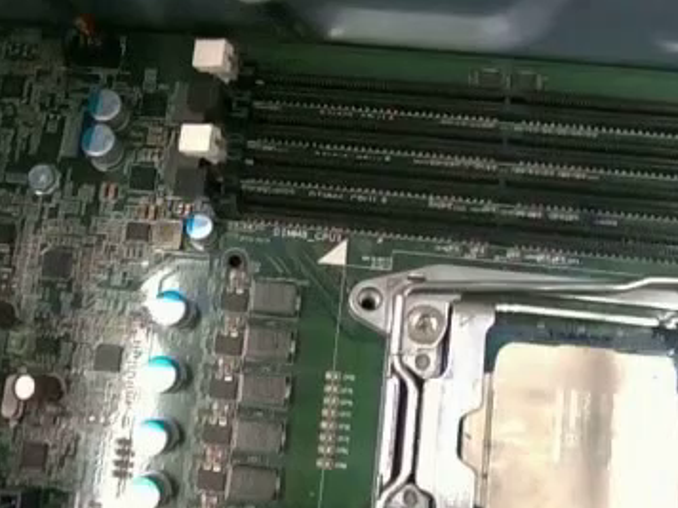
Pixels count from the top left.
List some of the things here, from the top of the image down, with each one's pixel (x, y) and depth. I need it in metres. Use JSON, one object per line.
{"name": "silver cylindrical capacitor", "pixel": [105, 105], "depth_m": 0.182}
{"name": "silver cylindrical capacitor", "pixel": [101, 147], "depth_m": 0.180}
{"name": "silver cylindrical capacitor", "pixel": [44, 179], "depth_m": 0.186}
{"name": "silver cylindrical capacitor", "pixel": [200, 233], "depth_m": 0.174}
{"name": "silver cylindrical capacitor", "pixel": [170, 309], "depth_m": 0.172}
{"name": "silver cylindrical capacitor", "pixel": [162, 373], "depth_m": 0.169}
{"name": "silver cylindrical capacitor", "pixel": [27, 387], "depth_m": 0.167}
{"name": "silver cylindrical capacitor", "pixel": [151, 438], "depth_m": 0.166}

